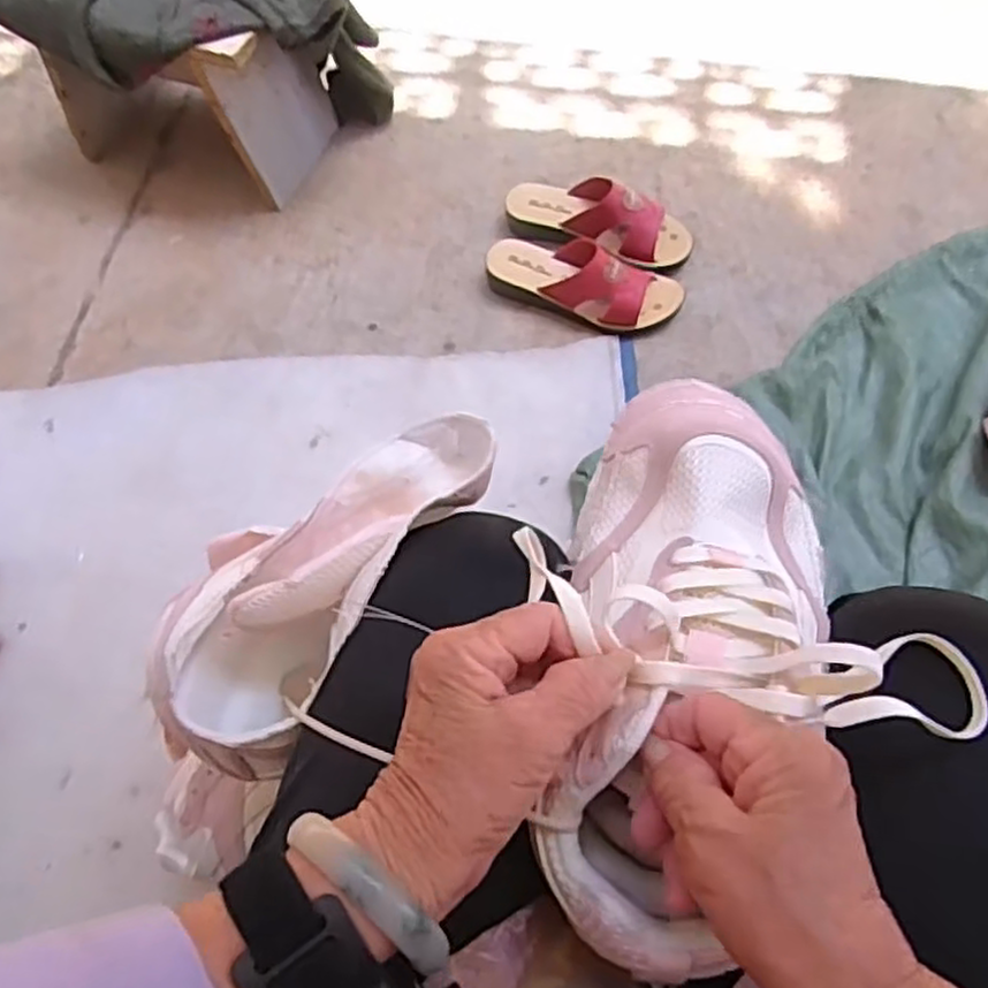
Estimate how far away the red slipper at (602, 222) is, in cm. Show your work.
Edges: (508, 191), (693, 244)
Physical span parallel to the image plane ≈ 23.2 cm
Apparent span = √((693 − 508)² + (244 − 191)²) = 192 px
Focal length ≈ 820 px
Distance = focal length × physical span ÷ apparent span = 820 × 23.2 ÷ 192 = 99.1 cm
